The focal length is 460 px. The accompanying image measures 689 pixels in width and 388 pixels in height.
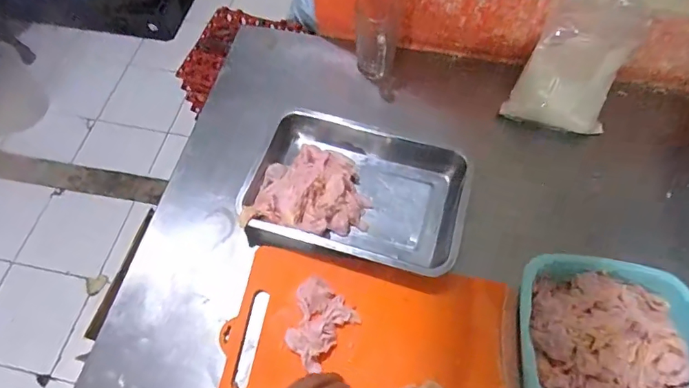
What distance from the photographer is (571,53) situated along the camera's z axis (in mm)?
695

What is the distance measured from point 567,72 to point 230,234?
58.0cm

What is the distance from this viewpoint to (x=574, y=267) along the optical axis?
0.578 meters

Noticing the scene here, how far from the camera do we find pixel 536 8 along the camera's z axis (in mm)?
702

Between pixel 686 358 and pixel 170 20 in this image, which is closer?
pixel 686 358

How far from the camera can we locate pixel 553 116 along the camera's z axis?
72.4cm

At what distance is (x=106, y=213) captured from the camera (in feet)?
2.230

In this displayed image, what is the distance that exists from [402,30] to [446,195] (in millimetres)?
298

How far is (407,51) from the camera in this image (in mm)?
809

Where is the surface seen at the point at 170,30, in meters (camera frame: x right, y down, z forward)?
(-0.761, -0.713, 2.014)

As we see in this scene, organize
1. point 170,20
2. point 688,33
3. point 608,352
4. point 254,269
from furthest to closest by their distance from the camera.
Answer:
point 170,20 → point 688,33 → point 254,269 → point 608,352

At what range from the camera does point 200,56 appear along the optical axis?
1.292m

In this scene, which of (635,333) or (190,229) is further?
(190,229)

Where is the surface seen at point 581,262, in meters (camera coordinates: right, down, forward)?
(0.296, 0.085, 0.576)

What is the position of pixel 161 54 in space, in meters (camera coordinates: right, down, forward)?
(-0.804, -0.611, 2.023)

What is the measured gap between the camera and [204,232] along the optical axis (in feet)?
2.344

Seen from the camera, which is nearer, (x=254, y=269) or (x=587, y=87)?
(x=254, y=269)

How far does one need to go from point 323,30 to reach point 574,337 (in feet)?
2.025

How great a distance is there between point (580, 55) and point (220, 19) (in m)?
1.005

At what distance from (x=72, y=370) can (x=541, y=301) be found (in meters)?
0.594

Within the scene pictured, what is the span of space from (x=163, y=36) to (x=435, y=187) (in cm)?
172.9

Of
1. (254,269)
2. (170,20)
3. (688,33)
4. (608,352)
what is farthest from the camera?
(170,20)

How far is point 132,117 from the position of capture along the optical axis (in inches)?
80.62
